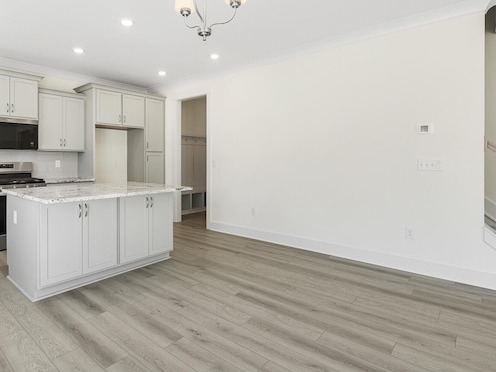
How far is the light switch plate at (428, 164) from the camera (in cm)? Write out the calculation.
Endpoints: (416, 164), (440, 164)
Actual span ≈ 24.8 cm
Span in pixels = 440 - 416 = 24 px
Focal length ≈ 310 px
Distance = focal length · actual span / span in pixels = 310 · 24.8 / 24 = 320.3 cm
